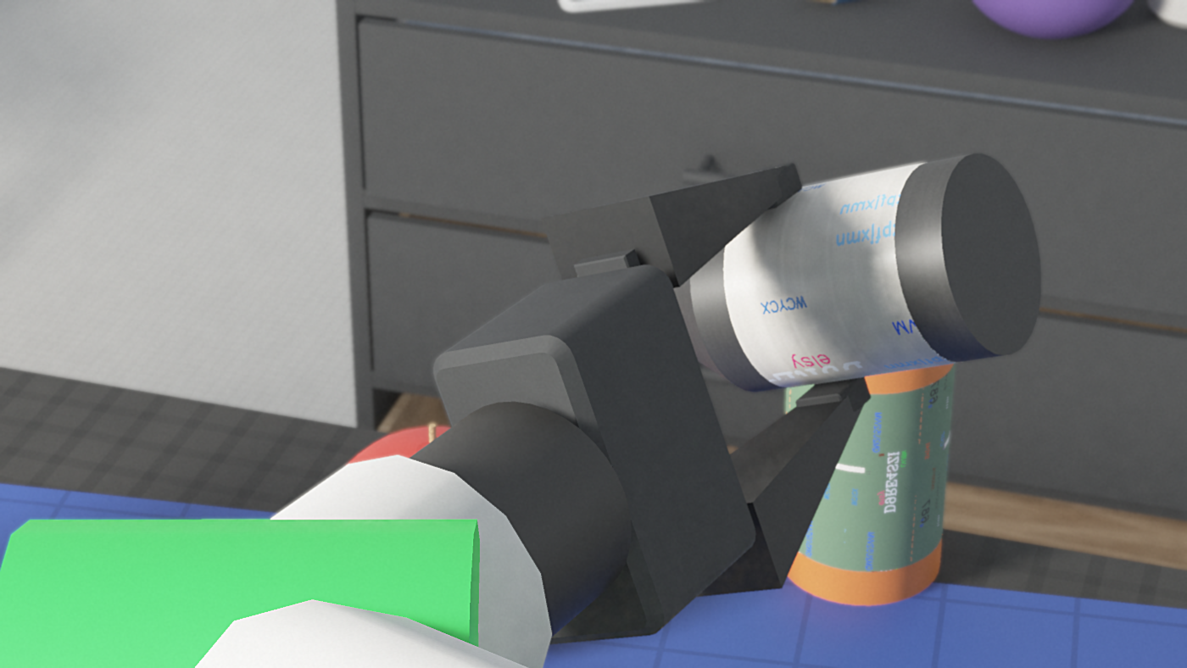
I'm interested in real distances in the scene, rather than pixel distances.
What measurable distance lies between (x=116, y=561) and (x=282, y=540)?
0.036 m

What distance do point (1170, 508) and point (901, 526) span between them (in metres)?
1.058

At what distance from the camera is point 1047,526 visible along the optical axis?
2205 mm

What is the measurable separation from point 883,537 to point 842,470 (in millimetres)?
32

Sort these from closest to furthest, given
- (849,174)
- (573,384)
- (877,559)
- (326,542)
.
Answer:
(326,542), (573,384), (877,559), (849,174)

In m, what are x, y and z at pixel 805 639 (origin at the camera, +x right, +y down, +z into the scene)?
(0.076, 0.110, 1.017)

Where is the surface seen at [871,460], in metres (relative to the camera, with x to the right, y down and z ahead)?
(0.098, 0.045, 1.003)

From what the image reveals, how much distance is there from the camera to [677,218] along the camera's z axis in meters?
0.761

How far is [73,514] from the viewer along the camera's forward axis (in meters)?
1.086

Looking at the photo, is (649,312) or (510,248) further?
(510,248)

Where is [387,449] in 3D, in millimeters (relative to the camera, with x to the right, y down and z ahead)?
(-72, 40, 988)

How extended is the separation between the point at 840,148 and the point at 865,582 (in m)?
0.967

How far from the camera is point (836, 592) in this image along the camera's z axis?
103.5 cm

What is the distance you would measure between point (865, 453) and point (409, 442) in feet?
0.528

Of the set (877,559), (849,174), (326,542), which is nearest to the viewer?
(326,542)

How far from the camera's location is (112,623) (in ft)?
1.938

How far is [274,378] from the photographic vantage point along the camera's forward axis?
9.277 feet

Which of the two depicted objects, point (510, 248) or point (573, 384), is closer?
point (573, 384)

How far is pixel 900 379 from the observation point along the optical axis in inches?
38.85

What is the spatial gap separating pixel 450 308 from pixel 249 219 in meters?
1.025

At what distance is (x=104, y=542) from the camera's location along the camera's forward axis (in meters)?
0.610

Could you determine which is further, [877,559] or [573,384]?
[877,559]

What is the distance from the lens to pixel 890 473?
3.301 ft
